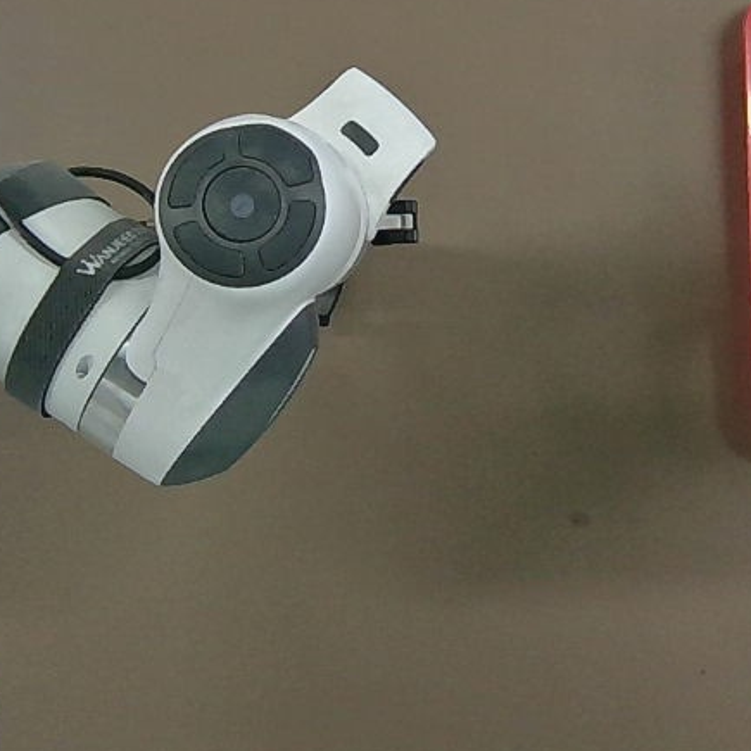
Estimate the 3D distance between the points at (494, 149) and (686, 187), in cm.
14.1
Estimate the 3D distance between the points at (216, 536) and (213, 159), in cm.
43.0
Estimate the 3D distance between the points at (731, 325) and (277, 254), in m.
0.476
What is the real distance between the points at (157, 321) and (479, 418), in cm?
39.2
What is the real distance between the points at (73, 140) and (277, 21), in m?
0.174
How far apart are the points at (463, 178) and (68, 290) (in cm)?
40.7
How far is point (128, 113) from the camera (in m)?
0.872
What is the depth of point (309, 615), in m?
0.829
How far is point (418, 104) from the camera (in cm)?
87.5
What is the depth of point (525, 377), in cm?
84.6
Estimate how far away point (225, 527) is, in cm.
83.8
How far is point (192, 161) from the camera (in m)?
0.488
